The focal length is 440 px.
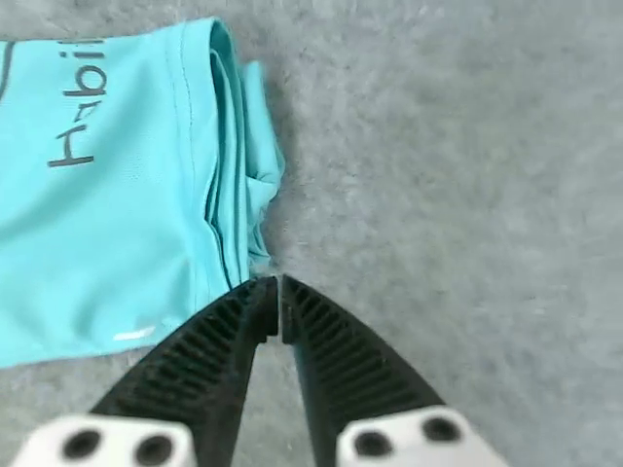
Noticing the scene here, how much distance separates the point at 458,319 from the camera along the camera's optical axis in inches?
10.07

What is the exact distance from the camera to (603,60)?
252 mm

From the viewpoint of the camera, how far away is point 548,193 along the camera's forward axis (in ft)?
0.84

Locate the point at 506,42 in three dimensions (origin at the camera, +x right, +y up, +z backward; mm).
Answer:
(110, 101, -243)

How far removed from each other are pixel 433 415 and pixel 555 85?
235 millimetres

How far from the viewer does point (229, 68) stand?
19.5 cm

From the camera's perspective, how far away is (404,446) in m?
0.07

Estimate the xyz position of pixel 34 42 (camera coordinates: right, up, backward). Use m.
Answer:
(-0.118, 0.080, -0.192)

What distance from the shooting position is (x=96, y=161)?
0.20 m

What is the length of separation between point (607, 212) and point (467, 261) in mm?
91

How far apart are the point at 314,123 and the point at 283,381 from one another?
0.14 metres

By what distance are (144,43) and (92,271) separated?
0.343 ft

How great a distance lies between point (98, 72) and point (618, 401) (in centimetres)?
34.7

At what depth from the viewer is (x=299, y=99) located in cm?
23.1

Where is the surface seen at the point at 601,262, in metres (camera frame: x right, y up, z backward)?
(0.176, -0.021, -0.265)

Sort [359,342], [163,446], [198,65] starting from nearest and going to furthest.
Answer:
[163,446]
[359,342]
[198,65]

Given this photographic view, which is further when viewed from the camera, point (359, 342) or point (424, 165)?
point (424, 165)

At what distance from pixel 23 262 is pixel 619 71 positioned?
32.7 cm

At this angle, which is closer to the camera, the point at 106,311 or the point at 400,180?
the point at 106,311

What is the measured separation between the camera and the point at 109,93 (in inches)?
7.64

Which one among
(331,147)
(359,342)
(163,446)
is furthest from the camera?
(331,147)

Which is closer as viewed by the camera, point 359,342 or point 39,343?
point 359,342

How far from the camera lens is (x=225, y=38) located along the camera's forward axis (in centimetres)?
19.1
